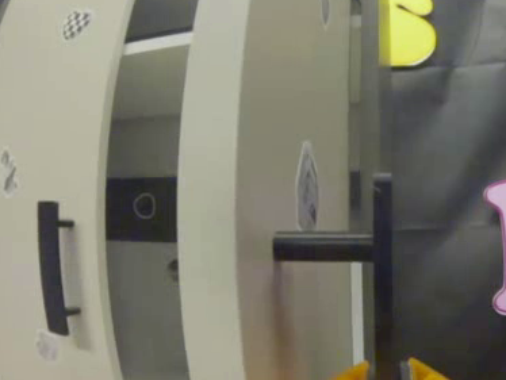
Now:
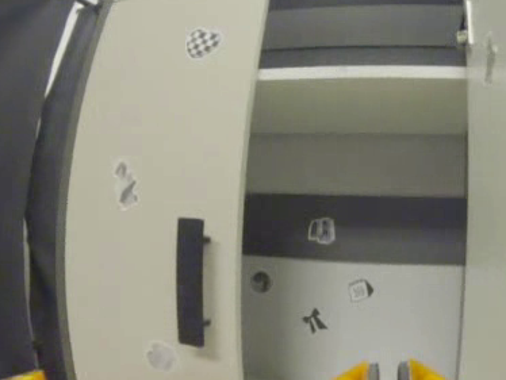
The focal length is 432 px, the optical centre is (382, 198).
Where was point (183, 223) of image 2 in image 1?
[42, 207]
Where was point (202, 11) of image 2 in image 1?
out of view
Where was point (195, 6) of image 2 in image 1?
out of view
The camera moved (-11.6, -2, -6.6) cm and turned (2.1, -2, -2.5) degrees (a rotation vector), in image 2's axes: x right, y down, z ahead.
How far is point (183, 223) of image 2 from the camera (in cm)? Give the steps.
Match in image 1: (42, 207)
Lens distortion: too large to triangulate
Depth ≈ 39.8 cm
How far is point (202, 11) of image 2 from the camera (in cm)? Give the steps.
Match in image 1: out of view, so can't triangulate
Depth ≈ 46.8 cm
